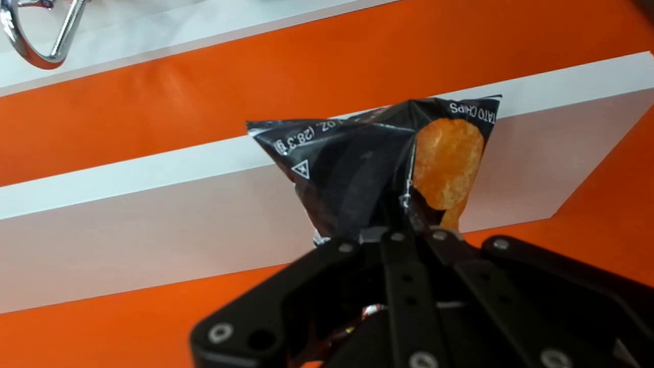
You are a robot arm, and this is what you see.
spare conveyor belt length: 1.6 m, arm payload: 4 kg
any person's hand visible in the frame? No, there's no hand in view.
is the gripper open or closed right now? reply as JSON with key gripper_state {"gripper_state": "closed"}
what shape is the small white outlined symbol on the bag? It's a triangle.
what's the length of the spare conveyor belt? 1.6 m
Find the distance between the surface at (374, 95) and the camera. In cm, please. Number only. 52.9
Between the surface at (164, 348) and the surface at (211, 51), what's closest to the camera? surface at (164, 348)
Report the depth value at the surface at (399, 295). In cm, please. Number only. 8.9
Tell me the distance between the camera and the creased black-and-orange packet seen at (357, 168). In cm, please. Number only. 15.0
